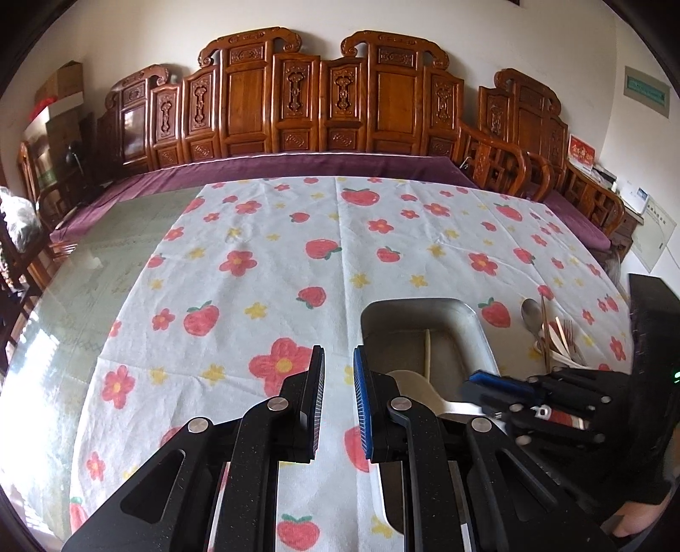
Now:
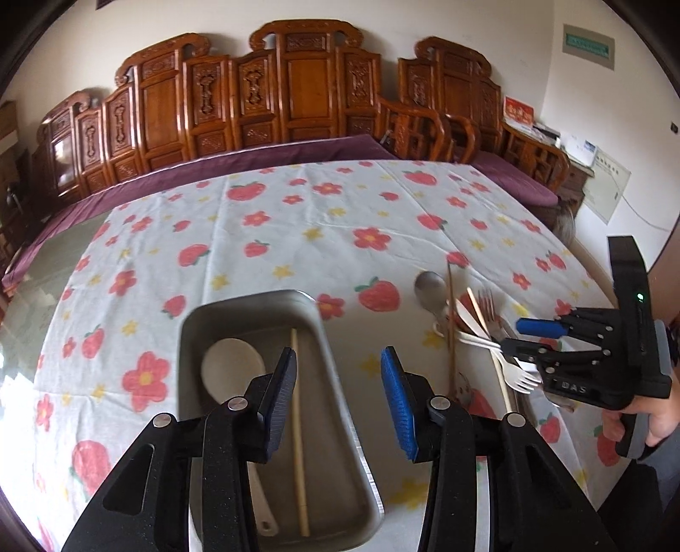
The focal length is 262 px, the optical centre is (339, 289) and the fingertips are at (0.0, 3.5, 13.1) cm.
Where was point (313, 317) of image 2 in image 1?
[466, 325]
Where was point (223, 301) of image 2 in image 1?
[396, 300]
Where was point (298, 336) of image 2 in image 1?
[433, 340]
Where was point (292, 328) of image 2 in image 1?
[428, 332]
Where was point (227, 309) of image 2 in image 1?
[398, 308]
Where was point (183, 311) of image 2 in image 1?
[324, 303]
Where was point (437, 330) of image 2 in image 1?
[537, 347]
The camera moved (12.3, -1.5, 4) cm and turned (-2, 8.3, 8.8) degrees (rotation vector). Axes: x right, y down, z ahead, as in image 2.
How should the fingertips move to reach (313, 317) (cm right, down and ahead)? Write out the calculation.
In image 1: (466, 325)
Lens distortion: too large to triangulate
Depth ~ 22.5 cm
Right of the camera = (x - centre x) * depth / focal length = (313 - 339) * 22.5 / 262 = -2.2 cm
Down from the camera = (y - centre y) * depth / focal length = (317 - 289) * 22.5 / 262 = 2.4 cm
From the fingertips = (right, down, depth) - fingertips = (-2.2, 2.4, 22.5) - (0.0, 3.5, 13.1) = (-2.2, -1.1, 9.4) cm
If I closed now, would that point be between the fingertips? no
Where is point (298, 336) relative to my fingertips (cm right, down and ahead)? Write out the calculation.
In image 1: (433, 340)
Lens distortion: too large to triangulate
Depth ~ 25.3 cm
Right of the camera ~ -4.0 cm
Down from the camera ~ 4.7 cm
From the fingertips = (right, down, depth) - fingertips = (-4.0, 4.7, 25.3) - (0.0, 3.5, 13.1) = (-4.0, 1.2, 12.2) cm
If I closed now, would that point be between the fingertips? no
